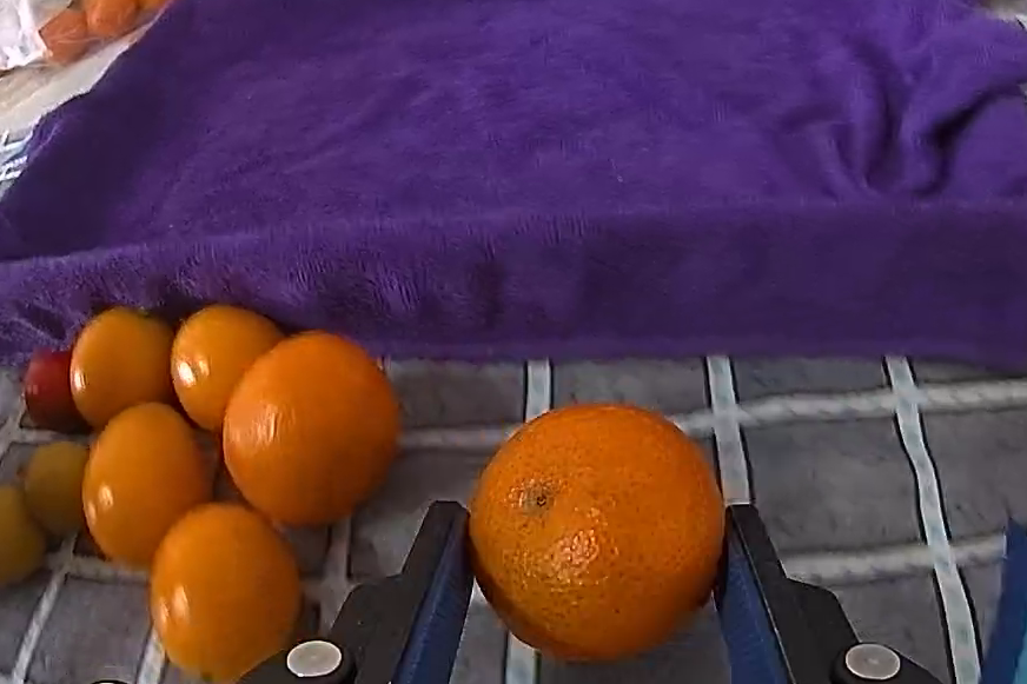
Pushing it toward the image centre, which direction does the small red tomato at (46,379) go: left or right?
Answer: right
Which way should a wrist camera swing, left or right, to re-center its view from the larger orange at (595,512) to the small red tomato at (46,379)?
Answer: left
